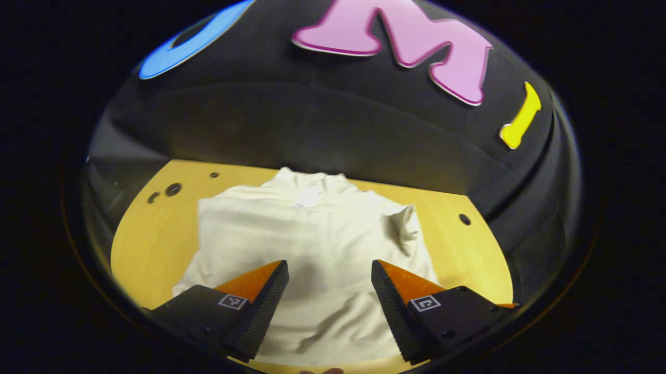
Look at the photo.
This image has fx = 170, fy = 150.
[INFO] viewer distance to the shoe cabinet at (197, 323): Can't see any shoe cabinet
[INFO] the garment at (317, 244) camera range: 0.277m
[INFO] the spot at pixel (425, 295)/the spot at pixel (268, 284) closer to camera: The spot at pixel (425, 295)
